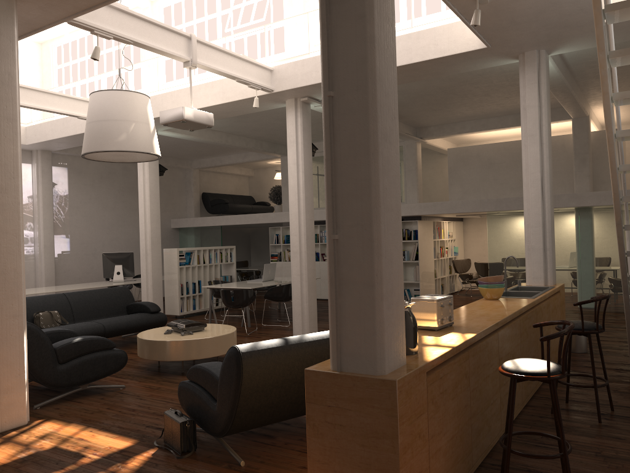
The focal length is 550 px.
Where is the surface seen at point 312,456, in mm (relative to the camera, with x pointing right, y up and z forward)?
(-19, -1492, 3711)

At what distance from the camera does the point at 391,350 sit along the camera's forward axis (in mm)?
3580

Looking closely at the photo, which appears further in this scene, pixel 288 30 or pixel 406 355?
pixel 288 30

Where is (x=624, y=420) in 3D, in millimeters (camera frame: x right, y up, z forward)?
(3323, -1974, 5864)

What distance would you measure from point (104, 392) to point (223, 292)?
4560 millimetres

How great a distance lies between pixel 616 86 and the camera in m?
6.50

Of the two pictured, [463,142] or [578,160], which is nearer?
[578,160]

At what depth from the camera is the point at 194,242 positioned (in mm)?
21193

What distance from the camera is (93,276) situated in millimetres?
18361

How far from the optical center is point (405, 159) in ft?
55.8

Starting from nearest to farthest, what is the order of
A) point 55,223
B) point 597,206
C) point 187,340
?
point 187,340
point 597,206
point 55,223

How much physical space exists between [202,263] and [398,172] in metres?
12.3

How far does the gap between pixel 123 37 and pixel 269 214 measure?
1113 cm

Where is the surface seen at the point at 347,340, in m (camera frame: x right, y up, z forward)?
(0.22, -0.69, 3.60)

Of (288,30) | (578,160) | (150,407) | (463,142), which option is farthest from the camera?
(463,142)

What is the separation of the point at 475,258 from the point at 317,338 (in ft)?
51.3

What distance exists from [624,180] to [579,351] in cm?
319

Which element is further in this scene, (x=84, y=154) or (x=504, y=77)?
(x=504, y=77)

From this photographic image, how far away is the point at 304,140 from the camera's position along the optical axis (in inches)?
452

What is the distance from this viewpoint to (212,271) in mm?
15816

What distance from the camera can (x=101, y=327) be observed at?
1023 centimetres

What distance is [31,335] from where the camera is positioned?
22.4 ft

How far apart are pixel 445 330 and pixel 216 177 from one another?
19632mm
